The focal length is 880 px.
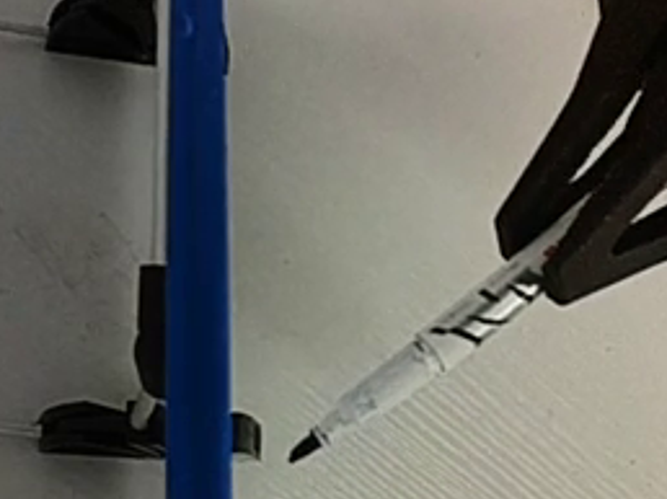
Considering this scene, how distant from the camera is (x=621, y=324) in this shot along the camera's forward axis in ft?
1.34

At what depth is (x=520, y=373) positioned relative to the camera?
369 mm

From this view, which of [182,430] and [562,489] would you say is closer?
[182,430]

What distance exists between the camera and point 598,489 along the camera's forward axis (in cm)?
36.7

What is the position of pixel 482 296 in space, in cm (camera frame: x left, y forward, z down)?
(-3.1, 18.2, 1.0)

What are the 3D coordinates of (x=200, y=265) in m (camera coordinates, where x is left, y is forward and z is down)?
(0.012, 0.080, 0.001)

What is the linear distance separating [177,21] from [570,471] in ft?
1.05

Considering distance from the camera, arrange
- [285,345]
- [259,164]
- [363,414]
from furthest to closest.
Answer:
[259,164] > [285,345] > [363,414]

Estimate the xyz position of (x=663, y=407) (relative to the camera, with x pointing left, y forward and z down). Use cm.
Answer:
(-16.0, 40.2, 7.4)

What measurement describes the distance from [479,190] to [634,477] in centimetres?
14.9

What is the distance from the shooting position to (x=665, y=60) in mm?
189

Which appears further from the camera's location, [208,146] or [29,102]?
[29,102]

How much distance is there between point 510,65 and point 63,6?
0.741ft

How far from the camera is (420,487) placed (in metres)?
0.33

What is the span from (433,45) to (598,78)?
24.2 cm

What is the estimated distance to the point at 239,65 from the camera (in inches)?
14.35

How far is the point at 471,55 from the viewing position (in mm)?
429

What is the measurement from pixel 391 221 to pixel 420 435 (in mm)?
90

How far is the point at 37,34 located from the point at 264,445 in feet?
0.60

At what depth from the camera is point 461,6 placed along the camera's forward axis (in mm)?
440

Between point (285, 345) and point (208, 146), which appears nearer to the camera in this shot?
point (208, 146)

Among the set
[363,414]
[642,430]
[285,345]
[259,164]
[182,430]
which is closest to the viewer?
[182,430]

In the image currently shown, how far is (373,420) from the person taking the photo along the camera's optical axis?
33.1 cm
